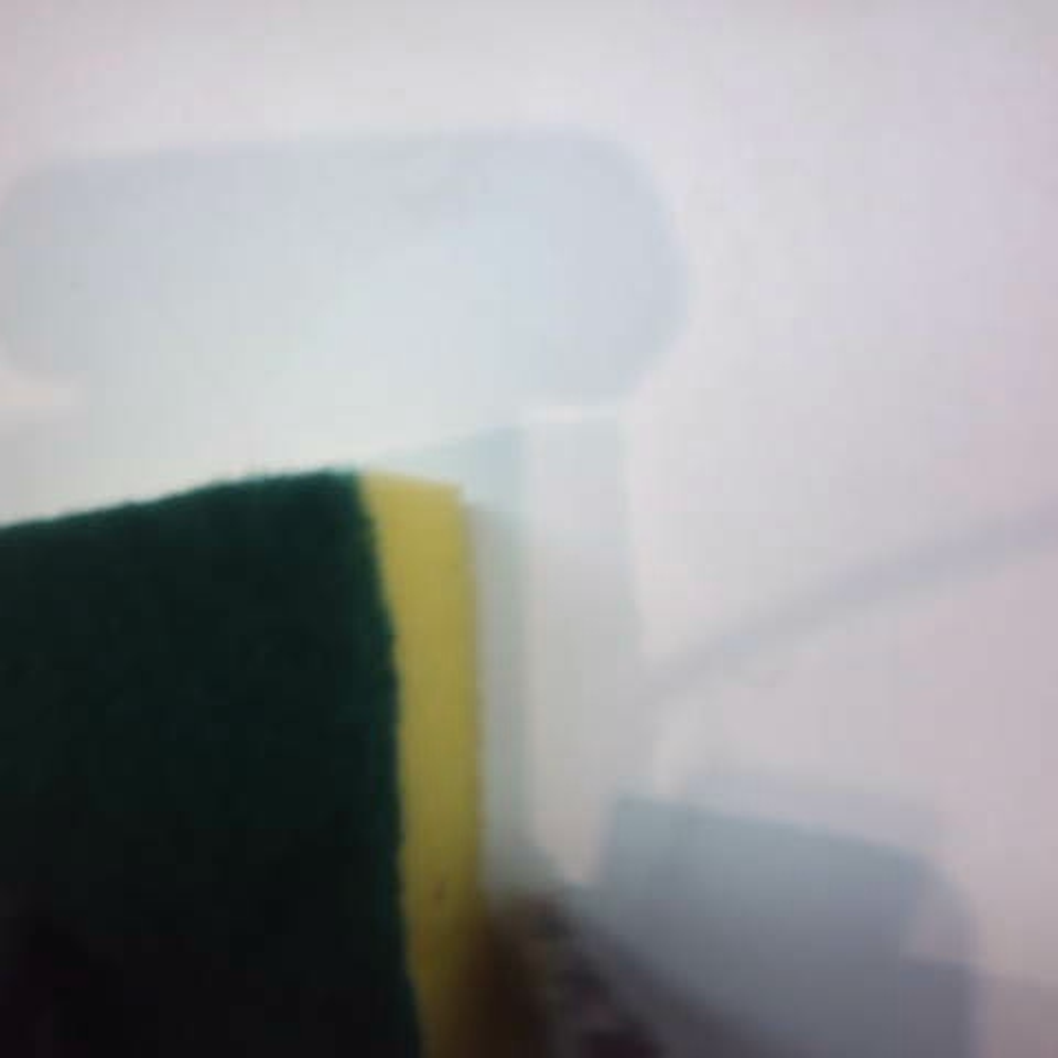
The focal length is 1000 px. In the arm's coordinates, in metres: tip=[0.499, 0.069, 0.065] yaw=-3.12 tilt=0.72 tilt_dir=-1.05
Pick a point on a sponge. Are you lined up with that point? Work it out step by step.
Sponge: at (142, 754)
Spot straight below the gripper: (289, 915)
Offset right in the image ~ -0.008 m
Offset up in the image ~ 0.016 m
Image right, in the arm's axes = (cos(yaw), sin(yaw)) = (cos(-3.12), sin(-3.12)) = (-1.000, -0.022)
Image up, in the arm's axes = (-sin(yaw), cos(yaw)) = (0.022, -1.000)
Move = offset right * image right + offset up * image up = -0.008 * (-1.000, -0.022) + 0.016 * (0.022, -1.000) = (0.008, -0.016) m
Goal = tip + move = (0.499, 0.069) + (0.008, -0.016) = (0.507, 0.053) m
Distance to move = sqrt(0.008**2 + (-0.016)**2) = 0.018 m
Lined up (within 0.02 m)? 0.018 < 0.02, so yes
